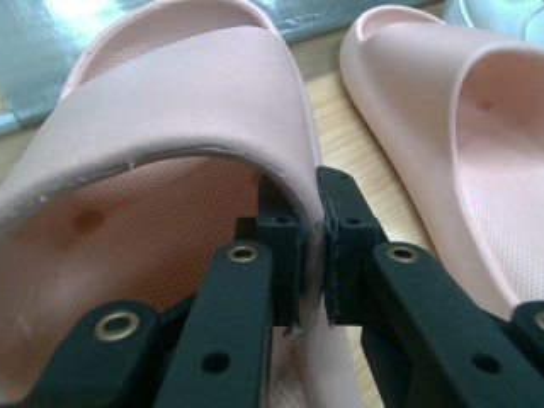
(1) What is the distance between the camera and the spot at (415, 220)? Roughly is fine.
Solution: 21 cm
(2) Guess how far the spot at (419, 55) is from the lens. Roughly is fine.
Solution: 20 cm
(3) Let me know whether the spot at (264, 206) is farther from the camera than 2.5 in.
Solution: yes
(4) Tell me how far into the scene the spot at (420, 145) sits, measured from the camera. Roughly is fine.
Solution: 21 cm
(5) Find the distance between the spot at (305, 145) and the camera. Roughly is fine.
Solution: 10 cm
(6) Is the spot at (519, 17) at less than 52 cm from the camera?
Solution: yes
